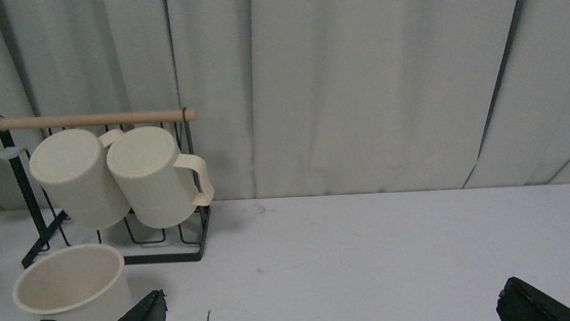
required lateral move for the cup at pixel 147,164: left
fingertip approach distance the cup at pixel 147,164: 12.2 inches
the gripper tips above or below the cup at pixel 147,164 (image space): below
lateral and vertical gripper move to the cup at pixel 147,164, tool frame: 5.9 inches left, 4.3 inches down
